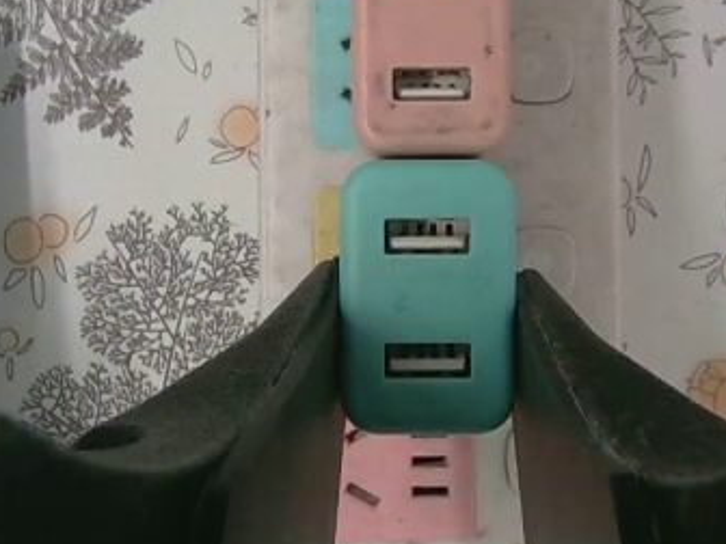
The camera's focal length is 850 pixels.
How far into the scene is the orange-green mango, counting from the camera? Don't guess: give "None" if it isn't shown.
None
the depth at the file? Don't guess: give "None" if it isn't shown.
None
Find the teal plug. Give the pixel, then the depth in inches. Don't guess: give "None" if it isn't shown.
(x=426, y=277), 5 inches
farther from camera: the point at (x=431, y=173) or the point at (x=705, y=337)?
the point at (x=705, y=337)
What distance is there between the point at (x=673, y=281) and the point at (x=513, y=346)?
4 inches
